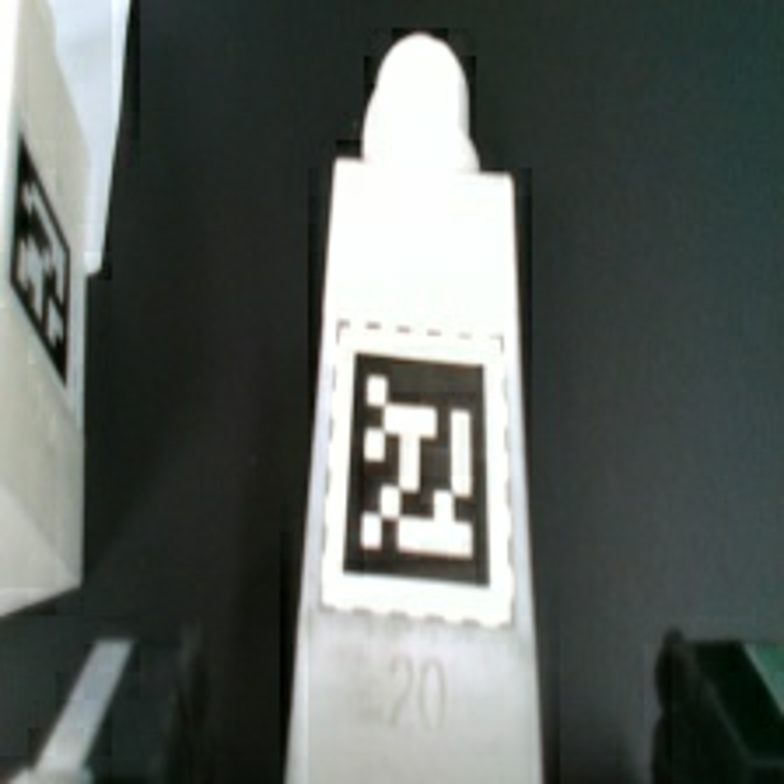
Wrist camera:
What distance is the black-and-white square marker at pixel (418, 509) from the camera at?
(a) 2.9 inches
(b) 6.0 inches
(a) 2.9 inches
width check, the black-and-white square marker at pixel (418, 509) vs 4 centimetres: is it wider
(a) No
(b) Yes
(a) No
